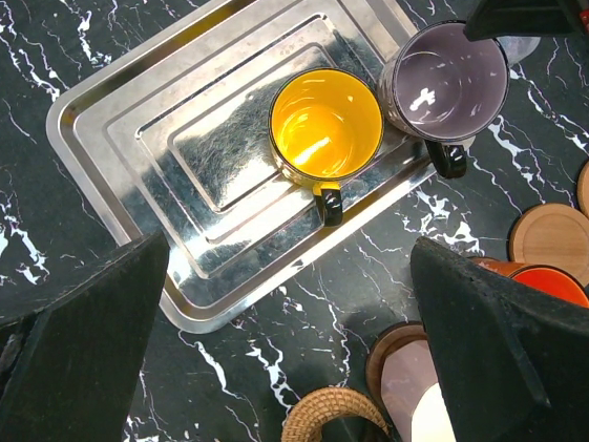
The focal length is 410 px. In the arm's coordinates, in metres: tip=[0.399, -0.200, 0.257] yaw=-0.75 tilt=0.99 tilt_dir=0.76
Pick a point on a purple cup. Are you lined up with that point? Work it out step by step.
Purple cup: pixel (444, 84)
Spot straight below the gripper: (269, 243)
Error right in the picture: about 0.151 m
Error up in the picture: about 0.138 m
Picture right, in the arm's axes = (cos(yaw), sin(yaw)) = (cos(-0.75), sin(-0.75)) = (0.732, -0.682)
Picture up, in the arm's axes = (-sin(yaw), cos(yaw)) = (0.682, 0.732)
Move = error right * picture right + error up * picture up = 0.151 * (0.732, -0.682) + 0.138 * (0.682, 0.732) = (0.205, -0.002) m
Target = tip + move = (0.399, -0.200) + (0.205, -0.002) = (0.604, -0.202) m
Distance to move = sqrt(0.205^2 + (-0.002)^2) = 0.205 m
Lined up (within 0.02 m)? 0.205 >= 0.02, so no
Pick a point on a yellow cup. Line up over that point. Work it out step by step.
Yellow cup: pixel (325, 119)
Spot straight below the gripper: (269, 243)
Error right in the picture: about 0.052 m
Error up in the picture: about 0.117 m
Picture right, in the arm's axes = (cos(yaw), sin(yaw)) = (cos(-0.75), sin(-0.75)) = (0.732, -0.682)
Picture up, in the arm's axes = (-sin(yaw), cos(yaw)) = (0.682, 0.732)
Move = error right * picture right + error up * picture up = 0.052 * (0.732, -0.682) + 0.117 * (0.682, 0.732) = (0.118, 0.050) m
Target = tip + move = (0.399, -0.200) + (0.118, 0.050) = (0.517, -0.150) m
Distance to move = sqrt(0.118^2 + 0.050^2) = 0.128 m
Lined up before moving (within 0.02 m)? 0.128 >= 0.02, so no
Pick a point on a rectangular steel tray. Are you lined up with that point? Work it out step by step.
Rectangular steel tray: pixel (160, 137)
Spot straight below the gripper: (269, 243)
Error right in the picture: about -0.104 m
Error up in the picture: about 0.100 m
Picture right, in the arm's axes = (cos(yaw), sin(yaw)) = (cos(-0.75), sin(-0.75)) = (0.732, -0.682)
Picture up, in the arm's axes = (-sin(yaw), cos(yaw)) = (0.682, 0.732)
Move = error right * picture right + error up * picture up = -0.104 * (0.732, -0.682) + 0.100 * (0.682, 0.732) = (-0.008, 0.144) m
Target = tip + move = (0.399, -0.200) + (-0.008, 0.144) = (0.391, -0.056) m
Distance to move = sqrt((-0.008)^2 + 0.144^2) = 0.144 m
Lined up (within 0.02 m)? 0.144 >= 0.02, so no
